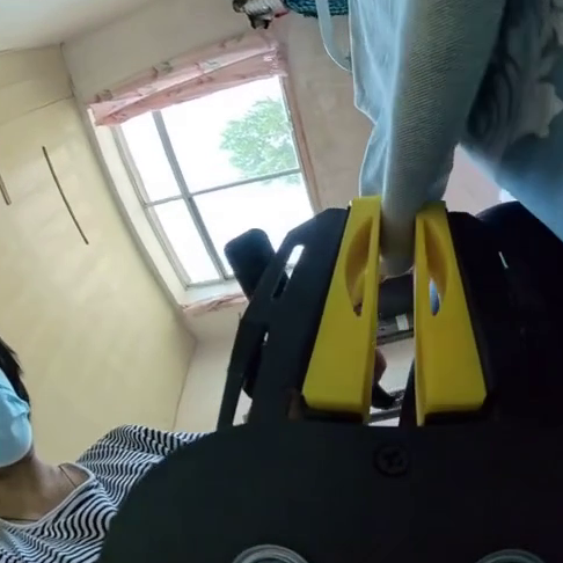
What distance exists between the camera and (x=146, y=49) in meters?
3.69

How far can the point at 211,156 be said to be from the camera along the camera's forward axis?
4.92 meters

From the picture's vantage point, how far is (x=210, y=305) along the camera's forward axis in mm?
6394

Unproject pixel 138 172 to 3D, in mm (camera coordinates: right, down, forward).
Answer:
(-2551, -1698, 5338)

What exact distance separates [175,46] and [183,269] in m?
4.07

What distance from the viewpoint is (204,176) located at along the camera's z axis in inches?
204.31

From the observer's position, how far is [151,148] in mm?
4994

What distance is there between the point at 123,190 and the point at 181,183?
1.08 m

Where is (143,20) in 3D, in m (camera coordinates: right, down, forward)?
(-2.181, -3.200, 3.418)

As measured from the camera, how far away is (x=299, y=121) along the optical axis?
4.16 meters

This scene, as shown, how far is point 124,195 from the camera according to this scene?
5385 millimetres

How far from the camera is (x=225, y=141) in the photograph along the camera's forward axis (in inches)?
185.21

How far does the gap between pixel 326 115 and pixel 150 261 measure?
13.477ft

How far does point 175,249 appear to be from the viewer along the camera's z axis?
250.60 inches

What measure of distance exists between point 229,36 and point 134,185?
3.09 metres

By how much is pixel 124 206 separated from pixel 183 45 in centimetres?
284.1

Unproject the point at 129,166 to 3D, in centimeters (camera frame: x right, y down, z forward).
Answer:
(-272.0, -177.5, 527.9)

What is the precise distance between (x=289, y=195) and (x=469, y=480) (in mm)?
5322
